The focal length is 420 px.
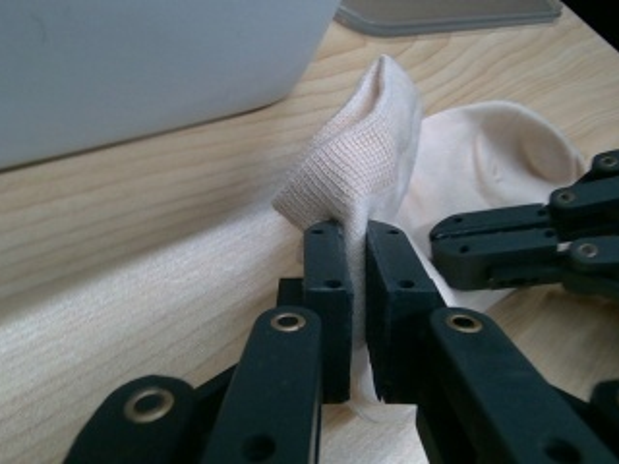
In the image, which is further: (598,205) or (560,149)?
(560,149)

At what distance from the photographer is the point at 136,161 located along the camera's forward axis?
14.2 cm

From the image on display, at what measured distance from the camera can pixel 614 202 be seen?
5.39 inches

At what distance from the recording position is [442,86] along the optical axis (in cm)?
24.9

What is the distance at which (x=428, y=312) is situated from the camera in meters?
0.077

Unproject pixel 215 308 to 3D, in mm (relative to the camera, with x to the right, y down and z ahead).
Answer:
(-28, 23, 125)

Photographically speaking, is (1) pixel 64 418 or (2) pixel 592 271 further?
(2) pixel 592 271

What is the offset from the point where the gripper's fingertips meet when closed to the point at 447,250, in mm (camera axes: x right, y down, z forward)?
(36, -2, 25)

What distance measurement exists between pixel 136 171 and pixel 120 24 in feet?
0.166

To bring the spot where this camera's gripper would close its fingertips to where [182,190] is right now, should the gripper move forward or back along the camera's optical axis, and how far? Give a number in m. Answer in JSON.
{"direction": "forward", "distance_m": 0.029}

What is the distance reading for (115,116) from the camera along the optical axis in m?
0.128

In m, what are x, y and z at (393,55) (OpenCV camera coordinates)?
(0.049, -0.104, 0.246)

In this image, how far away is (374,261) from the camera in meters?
0.090

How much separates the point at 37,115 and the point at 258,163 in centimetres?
7.4

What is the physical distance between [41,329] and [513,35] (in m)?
0.376

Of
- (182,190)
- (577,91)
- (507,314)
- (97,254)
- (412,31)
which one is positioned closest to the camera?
(97,254)

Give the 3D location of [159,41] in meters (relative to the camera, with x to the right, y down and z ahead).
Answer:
(-0.040, -0.051, 0.112)

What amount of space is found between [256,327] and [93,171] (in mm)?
96

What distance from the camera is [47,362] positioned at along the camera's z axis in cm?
10.2

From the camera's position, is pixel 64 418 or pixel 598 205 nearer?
pixel 64 418

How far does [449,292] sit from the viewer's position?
150 millimetres

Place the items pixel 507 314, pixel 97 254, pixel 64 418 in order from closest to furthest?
1. pixel 64 418
2. pixel 97 254
3. pixel 507 314

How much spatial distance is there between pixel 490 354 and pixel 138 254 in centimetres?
10.1

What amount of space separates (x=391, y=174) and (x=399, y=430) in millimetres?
70

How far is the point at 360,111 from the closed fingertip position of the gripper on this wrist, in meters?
0.045

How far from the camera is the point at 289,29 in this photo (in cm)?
14.0

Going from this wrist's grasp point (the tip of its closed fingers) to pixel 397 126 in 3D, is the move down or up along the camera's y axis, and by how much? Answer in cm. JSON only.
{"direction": "up", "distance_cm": 3.9}
